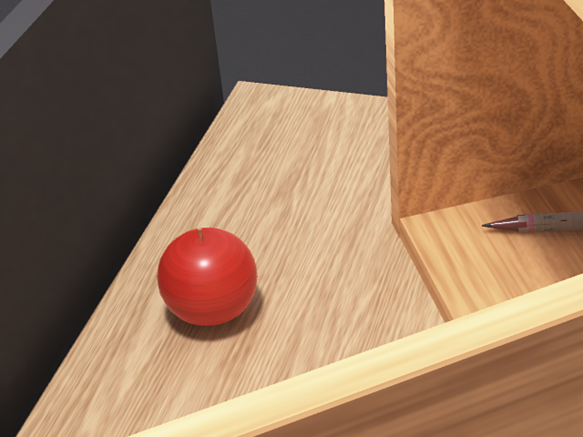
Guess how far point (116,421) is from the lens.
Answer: Approx. 73.4cm
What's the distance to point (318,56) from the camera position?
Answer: Approx. 222.6cm
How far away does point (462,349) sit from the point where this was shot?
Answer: Approx. 31.6cm
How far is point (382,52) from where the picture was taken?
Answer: Approx. 222.2cm
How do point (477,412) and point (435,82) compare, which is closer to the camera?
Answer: Point (477,412)
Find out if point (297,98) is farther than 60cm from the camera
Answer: Yes
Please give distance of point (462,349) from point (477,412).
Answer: Approx. 2.4cm
